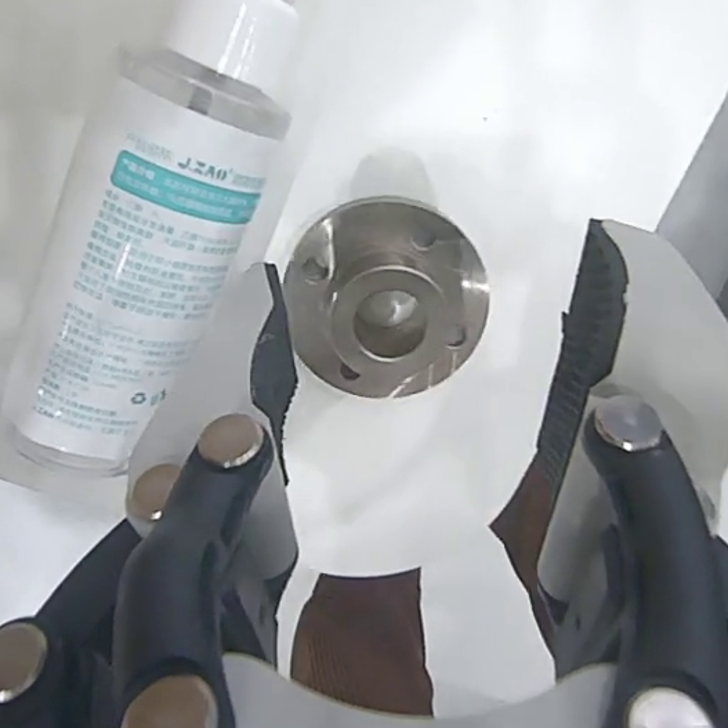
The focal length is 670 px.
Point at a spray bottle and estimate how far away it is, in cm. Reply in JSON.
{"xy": [171, 243], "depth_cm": 14.5}
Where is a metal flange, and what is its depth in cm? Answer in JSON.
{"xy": [390, 315], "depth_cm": 17.2}
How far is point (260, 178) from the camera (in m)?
0.15
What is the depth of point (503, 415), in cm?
20.1
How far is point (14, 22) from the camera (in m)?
0.15
